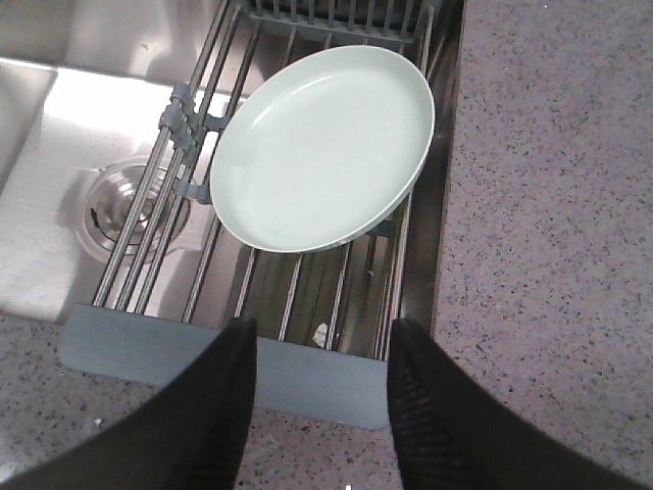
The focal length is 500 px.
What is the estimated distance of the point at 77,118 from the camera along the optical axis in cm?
57.6

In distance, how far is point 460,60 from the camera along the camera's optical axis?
397 millimetres

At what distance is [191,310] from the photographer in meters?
0.352

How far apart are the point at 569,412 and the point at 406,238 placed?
13.1cm

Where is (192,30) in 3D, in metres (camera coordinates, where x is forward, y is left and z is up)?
(0.515, 0.134, 0.199)

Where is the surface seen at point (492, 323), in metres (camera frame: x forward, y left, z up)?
(0.293, -0.096, -0.055)

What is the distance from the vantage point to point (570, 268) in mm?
309

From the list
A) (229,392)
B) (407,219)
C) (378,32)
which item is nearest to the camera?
(229,392)

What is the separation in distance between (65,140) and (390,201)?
420 mm

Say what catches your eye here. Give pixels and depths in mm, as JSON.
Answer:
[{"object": "plate", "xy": [327, 142], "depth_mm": 401}, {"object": "rack", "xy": [154, 352], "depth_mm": 267}]

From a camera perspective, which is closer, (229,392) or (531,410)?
(229,392)

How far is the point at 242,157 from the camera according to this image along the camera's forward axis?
0.418 meters

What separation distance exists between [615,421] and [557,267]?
0.088 meters

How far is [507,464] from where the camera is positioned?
0.211 feet

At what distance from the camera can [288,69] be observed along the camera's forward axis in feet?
1.406

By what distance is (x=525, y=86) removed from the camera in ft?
1.243

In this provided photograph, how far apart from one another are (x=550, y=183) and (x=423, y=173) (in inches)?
3.26

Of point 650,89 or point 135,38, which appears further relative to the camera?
point 135,38
